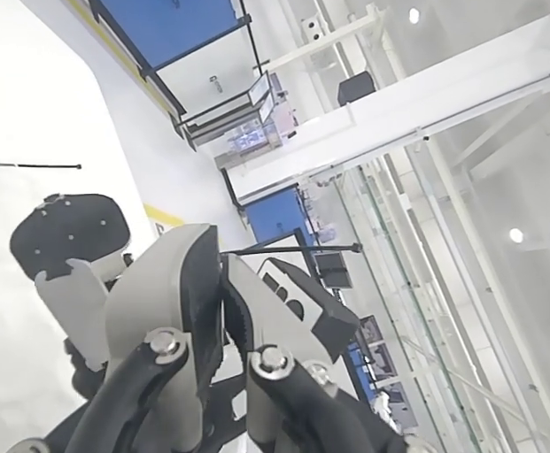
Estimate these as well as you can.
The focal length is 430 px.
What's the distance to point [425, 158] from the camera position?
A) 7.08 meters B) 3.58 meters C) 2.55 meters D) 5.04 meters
D

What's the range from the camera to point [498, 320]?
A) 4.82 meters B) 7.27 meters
A

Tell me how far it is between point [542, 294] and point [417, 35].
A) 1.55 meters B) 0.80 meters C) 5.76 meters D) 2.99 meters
D

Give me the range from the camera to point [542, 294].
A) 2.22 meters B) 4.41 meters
B

